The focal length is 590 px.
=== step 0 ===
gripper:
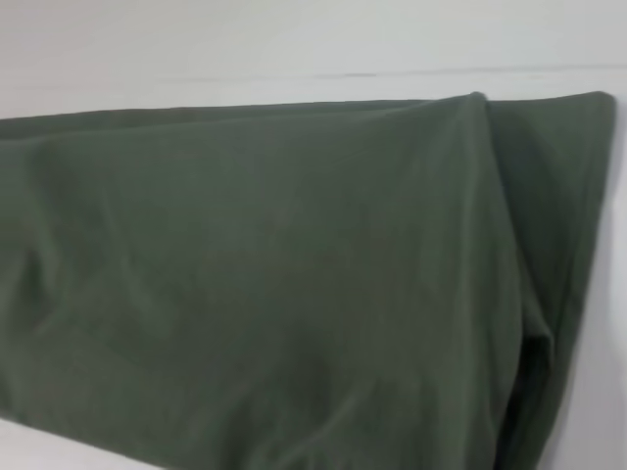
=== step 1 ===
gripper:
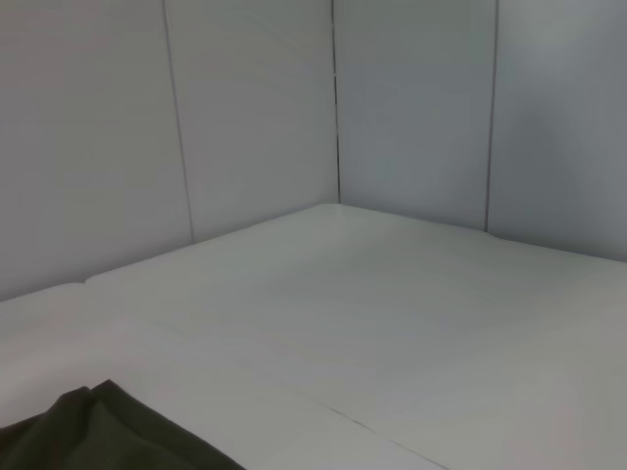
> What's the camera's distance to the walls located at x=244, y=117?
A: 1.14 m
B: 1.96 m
A
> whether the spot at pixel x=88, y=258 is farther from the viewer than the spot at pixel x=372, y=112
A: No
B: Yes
A
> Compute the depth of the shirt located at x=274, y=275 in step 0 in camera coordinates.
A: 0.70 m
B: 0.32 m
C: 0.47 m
B
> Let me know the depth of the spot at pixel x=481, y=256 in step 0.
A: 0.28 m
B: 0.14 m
A
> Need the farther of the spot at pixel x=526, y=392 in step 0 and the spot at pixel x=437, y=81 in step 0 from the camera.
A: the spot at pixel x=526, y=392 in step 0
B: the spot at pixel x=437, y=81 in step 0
B
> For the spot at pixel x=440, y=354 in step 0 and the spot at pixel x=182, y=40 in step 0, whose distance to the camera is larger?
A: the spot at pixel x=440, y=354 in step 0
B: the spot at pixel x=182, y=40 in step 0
B
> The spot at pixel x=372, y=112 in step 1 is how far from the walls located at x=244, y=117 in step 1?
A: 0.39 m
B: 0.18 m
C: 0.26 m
C
